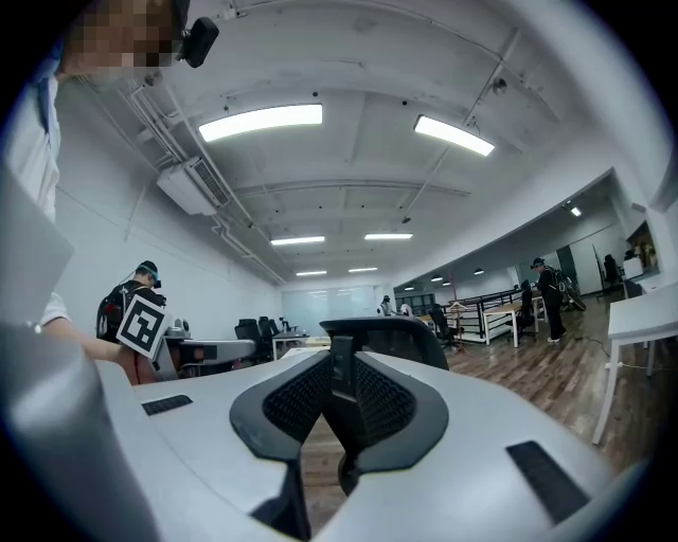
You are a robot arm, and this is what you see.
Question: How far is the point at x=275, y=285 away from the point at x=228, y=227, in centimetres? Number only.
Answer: 369.2

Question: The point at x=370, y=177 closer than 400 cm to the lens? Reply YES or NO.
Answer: YES.

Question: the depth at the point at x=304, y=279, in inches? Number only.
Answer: 233.3

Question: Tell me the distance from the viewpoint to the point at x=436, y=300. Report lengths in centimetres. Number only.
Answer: 570.6

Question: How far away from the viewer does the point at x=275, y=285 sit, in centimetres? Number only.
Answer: 604.2

